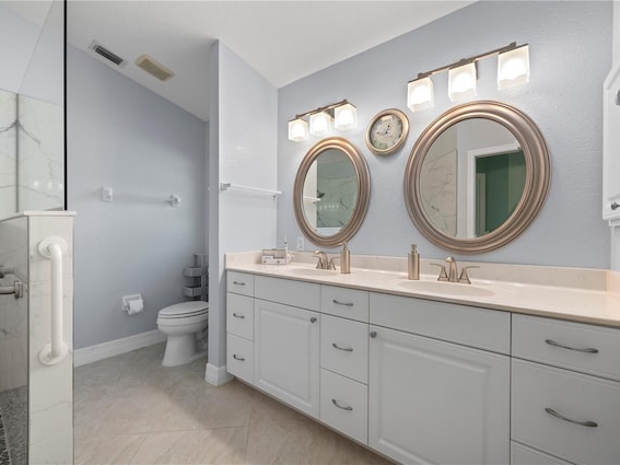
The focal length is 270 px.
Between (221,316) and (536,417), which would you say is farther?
(221,316)

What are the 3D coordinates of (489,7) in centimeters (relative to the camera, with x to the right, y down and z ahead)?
(99, -125, 154)

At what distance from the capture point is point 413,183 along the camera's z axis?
1.75m

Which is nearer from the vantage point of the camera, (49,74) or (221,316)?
(49,74)

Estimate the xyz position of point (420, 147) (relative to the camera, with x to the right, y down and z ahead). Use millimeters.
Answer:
(693, -537, 1736)

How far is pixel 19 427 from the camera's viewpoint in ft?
3.65

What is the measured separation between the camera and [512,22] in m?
1.48

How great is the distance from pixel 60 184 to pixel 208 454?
1.41 metres

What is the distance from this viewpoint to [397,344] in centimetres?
121

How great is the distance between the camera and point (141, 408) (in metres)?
1.69

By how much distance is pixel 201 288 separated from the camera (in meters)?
2.97

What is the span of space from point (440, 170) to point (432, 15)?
3.10 ft

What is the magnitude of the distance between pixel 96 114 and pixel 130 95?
1.24ft

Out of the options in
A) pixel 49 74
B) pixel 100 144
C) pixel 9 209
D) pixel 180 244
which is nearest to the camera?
pixel 49 74

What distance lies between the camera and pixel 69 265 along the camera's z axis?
3.30 feet

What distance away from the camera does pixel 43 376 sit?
95 cm

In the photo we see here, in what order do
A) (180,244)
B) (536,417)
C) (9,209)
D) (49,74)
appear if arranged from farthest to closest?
1. (180,244)
2. (9,209)
3. (49,74)
4. (536,417)

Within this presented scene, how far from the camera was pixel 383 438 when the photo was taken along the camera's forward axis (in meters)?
1.24

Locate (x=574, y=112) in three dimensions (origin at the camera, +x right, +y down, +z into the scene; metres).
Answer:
(1.26, -0.57, 1.33)

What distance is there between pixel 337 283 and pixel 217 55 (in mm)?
1876

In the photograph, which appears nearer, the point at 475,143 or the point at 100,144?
the point at 475,143

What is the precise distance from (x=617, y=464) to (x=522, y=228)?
952 millimetres

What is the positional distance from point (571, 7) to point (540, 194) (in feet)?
2.93
